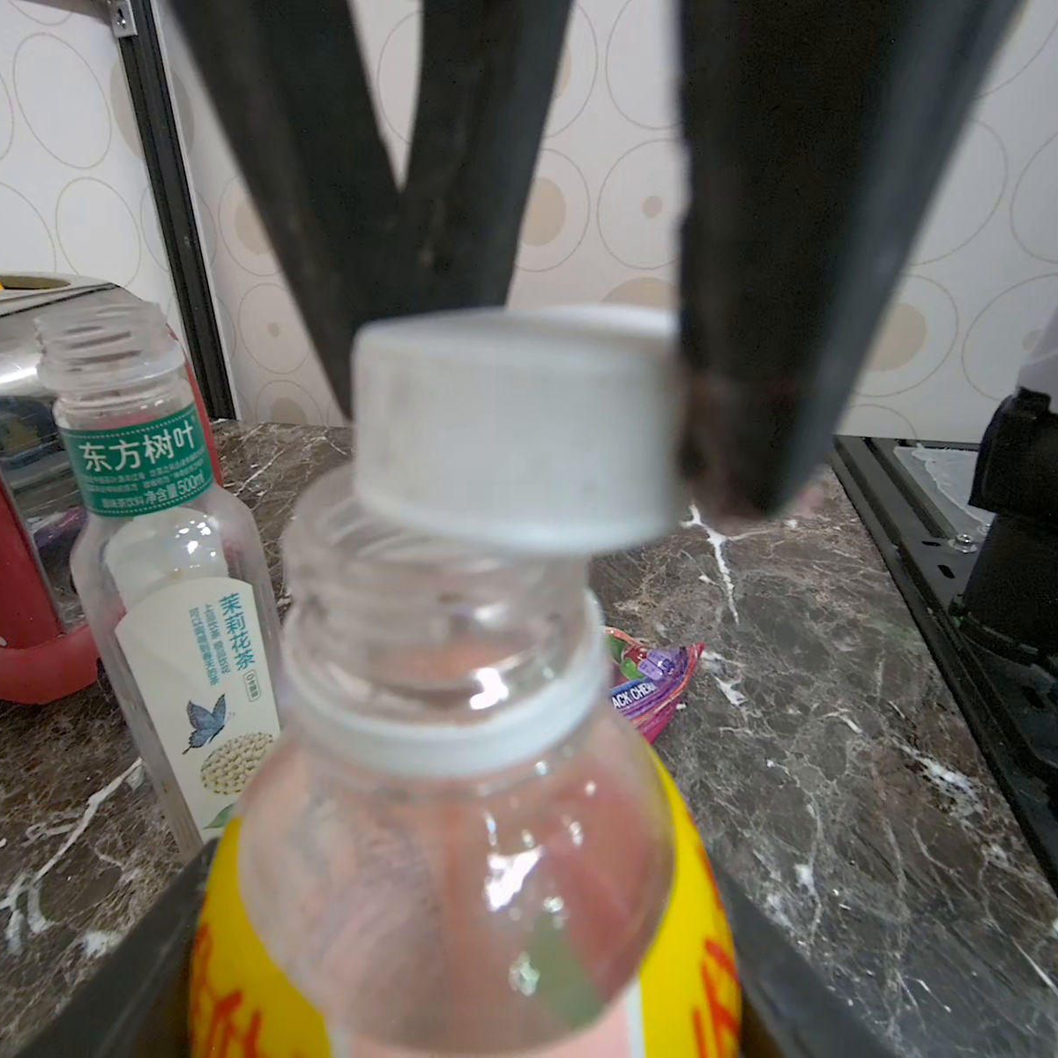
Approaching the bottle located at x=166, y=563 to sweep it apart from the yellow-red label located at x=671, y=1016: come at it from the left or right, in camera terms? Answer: Right
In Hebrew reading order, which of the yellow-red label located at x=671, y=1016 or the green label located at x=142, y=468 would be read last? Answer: The green label
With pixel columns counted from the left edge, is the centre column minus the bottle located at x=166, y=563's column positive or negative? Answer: Positive
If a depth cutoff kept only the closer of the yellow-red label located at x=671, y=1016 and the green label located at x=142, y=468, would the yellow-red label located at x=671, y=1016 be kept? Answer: Yes
